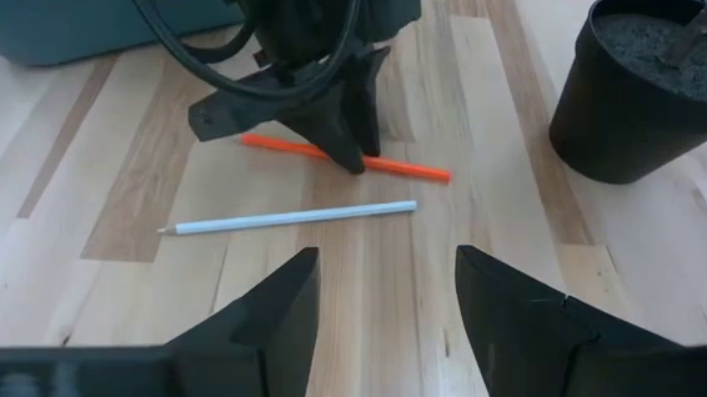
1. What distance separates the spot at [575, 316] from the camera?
3 in
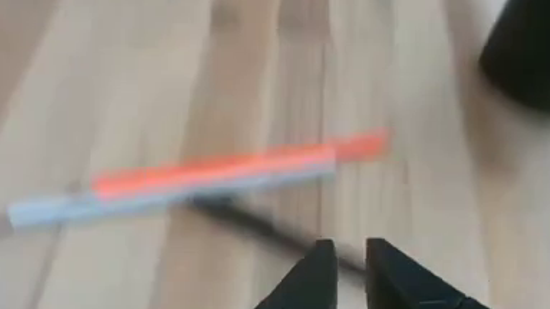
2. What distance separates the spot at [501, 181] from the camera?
11 in
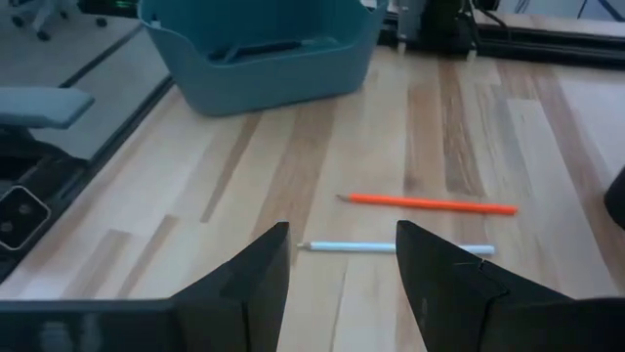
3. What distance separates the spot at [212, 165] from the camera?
14 in
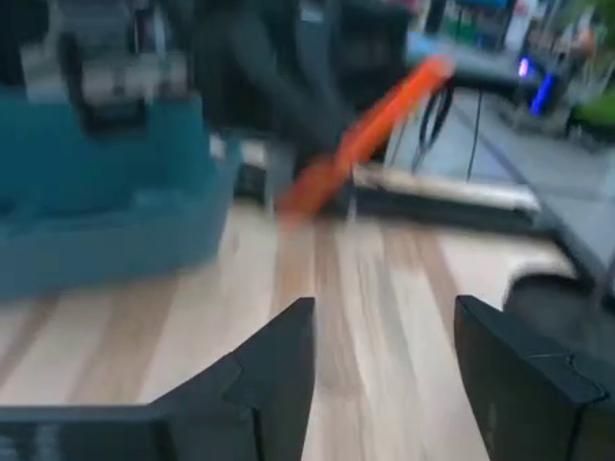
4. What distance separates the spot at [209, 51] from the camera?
8 in
